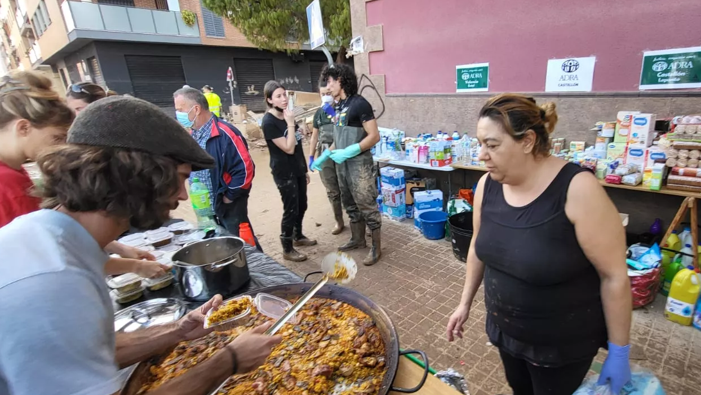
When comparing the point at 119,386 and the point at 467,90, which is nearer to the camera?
the point at 119,386

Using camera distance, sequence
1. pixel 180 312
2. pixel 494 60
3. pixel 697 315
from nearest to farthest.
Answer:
pixel 180 312, pixel 697 315, pixel 494 60

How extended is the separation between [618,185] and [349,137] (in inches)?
116

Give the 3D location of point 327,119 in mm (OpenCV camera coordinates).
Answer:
(-296, -1102, 5234)

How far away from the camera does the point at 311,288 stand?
175 cm

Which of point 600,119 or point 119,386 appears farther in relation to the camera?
point 600,119

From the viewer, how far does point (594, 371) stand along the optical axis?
84.2 inches

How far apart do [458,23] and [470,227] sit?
3006mm

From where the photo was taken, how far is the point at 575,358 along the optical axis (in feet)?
4.62

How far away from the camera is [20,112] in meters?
2.01

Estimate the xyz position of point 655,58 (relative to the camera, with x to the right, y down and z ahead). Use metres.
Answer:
(3.14, -1.42, 3.42)

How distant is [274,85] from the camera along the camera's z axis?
178 inches

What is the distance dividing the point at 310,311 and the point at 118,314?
37.0 inches

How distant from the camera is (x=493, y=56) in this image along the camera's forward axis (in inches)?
192

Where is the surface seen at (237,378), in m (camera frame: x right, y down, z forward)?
(-0.46, 0.76, 1.54)

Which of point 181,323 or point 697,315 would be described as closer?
point 181,323

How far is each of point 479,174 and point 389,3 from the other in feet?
10.7

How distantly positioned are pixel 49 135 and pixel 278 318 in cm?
157

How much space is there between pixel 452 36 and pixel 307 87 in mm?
19998

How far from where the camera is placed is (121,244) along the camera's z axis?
2163 mm

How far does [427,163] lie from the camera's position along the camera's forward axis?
5.28 meters

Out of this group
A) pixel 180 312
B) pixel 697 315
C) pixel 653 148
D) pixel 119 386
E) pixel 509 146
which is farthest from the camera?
pixel 653 148

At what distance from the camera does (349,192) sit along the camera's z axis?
4769 mm
